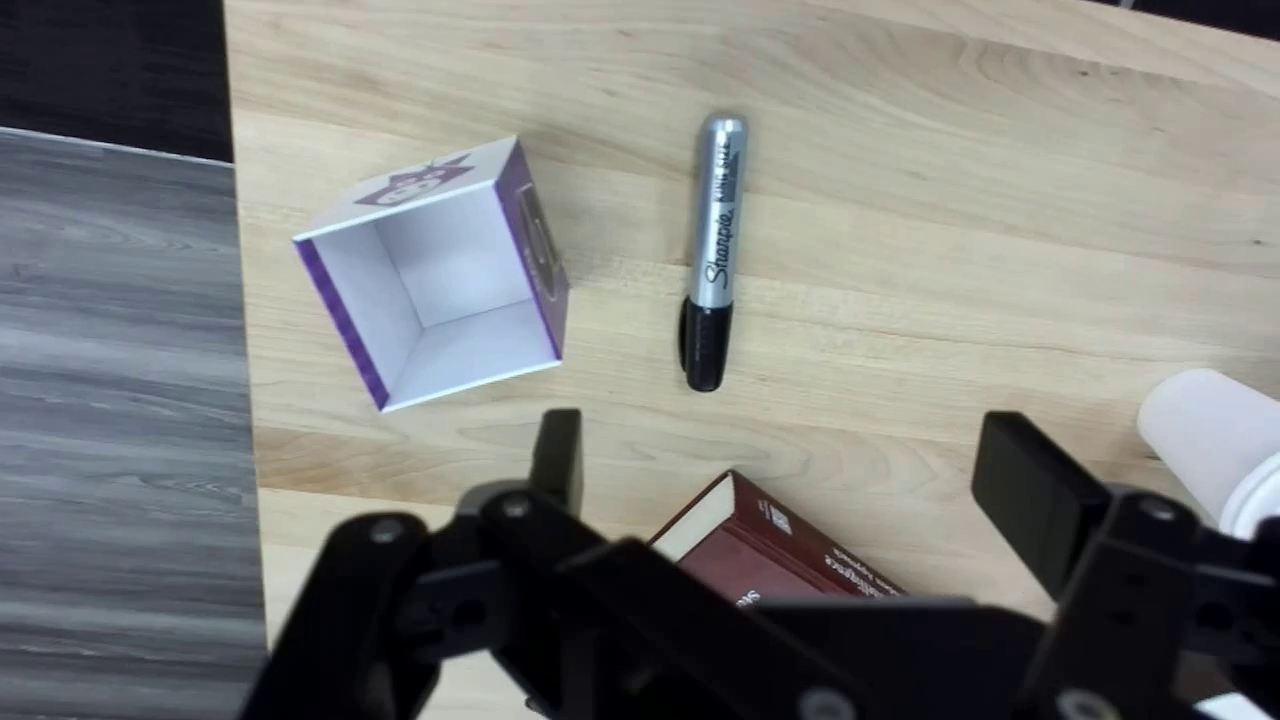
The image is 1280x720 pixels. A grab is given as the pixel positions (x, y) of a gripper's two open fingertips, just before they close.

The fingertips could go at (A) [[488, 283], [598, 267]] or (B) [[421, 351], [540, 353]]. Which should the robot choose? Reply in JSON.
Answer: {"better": "A", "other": "finger_hits_object"}

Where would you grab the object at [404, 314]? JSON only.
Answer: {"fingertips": [[429, 320], [530, 382]]}

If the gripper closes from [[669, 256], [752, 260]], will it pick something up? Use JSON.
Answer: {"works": true}

